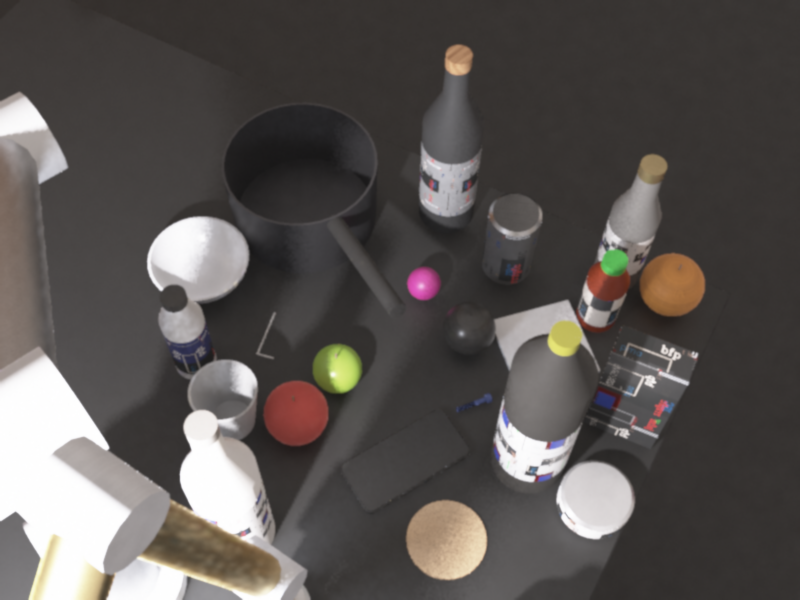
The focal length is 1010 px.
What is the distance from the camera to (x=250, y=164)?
1.397m

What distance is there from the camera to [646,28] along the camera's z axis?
288.6cm

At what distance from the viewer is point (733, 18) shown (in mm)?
2909

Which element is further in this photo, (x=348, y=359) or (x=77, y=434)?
(x=348, y=359)

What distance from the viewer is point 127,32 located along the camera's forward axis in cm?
157.5

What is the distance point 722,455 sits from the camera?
222.3 cm

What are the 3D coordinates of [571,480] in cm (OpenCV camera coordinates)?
(19.8, 20.8, 117.1)

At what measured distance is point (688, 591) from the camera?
207.1 cm

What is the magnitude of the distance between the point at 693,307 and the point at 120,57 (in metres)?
0.922

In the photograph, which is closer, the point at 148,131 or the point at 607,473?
the point at 607,473

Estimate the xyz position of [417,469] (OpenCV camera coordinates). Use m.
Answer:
(0.021, 0.201, 1.204)

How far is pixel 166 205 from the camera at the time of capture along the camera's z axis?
1407 mm

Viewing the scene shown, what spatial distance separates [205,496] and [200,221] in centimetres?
47.7

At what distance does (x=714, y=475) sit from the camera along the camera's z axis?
219.9cm

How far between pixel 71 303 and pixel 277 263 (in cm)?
27.3

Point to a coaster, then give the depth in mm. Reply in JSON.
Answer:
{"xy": [446, 540], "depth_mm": 1165}

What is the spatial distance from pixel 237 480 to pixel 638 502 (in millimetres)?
1381

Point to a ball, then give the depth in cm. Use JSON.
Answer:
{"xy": [424, 283], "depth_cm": 130.0}

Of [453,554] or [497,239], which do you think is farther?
[497,239]
